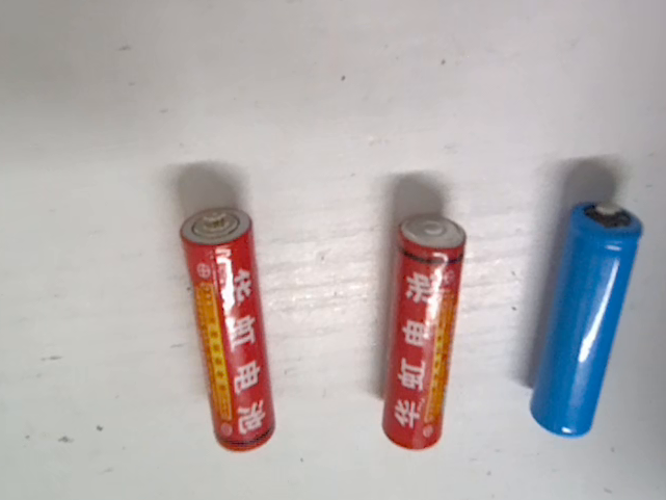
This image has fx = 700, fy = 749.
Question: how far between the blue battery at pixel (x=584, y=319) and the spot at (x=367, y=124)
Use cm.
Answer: 5.8 centimetres

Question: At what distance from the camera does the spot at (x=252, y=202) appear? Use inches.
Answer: 5.3 inches

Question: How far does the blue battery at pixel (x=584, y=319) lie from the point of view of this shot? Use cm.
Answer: 14.3 centimetres

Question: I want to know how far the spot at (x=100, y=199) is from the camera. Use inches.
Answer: 5.1 inches

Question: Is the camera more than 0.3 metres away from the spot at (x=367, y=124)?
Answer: No

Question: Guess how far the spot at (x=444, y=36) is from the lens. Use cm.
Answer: 12.2 centimetres

